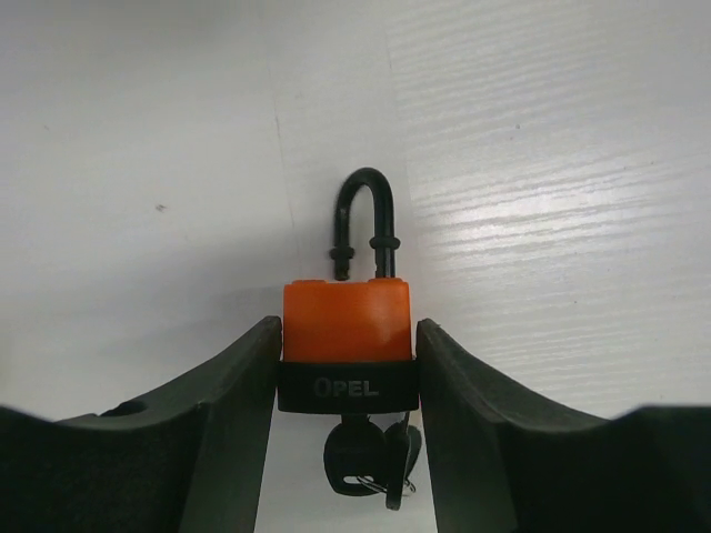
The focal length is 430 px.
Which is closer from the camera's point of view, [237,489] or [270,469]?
[237,489]

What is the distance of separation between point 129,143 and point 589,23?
18.7 centimetres

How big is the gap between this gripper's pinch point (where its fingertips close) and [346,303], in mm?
16

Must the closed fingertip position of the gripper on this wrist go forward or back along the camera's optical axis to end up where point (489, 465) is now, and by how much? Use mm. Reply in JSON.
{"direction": "back", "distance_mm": 84}

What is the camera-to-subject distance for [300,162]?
17.2 cm

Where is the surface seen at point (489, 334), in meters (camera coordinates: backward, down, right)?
(-0.168, 0.024, 0.051)

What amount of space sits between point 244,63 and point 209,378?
0.441 ft

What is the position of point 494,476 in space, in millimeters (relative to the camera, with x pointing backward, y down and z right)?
(-63, 30, 20)

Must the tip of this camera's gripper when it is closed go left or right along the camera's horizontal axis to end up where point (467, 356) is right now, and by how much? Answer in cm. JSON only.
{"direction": "right", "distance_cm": 3.1}

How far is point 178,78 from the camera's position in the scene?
0.577 feet

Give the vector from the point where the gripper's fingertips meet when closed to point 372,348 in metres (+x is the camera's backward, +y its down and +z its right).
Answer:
(0.015, 0.005, 0.008)

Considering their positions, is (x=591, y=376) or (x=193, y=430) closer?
(x=193, y=430)

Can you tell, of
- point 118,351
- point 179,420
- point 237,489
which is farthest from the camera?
point 118,351

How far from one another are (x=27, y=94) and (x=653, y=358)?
27.7 centimetres

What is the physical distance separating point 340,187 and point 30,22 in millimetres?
151

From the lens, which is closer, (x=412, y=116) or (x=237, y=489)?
(x=237, y=489)

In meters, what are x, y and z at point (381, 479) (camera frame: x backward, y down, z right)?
(-0.139, 0.067, 0.008)

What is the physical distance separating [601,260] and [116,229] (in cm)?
19.7

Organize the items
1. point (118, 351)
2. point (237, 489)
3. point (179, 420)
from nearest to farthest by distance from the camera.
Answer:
point (179, 420), point (237, 489), point (118, 351)

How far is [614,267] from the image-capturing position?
0.531 feet

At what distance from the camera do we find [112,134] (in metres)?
0.18

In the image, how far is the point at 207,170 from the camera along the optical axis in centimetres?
17.7

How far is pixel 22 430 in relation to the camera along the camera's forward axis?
3.6 cm

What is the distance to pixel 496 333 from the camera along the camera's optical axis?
16.8cm

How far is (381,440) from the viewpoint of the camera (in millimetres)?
140

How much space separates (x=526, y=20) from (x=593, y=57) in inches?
1.13

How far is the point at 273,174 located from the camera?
0.17 metres
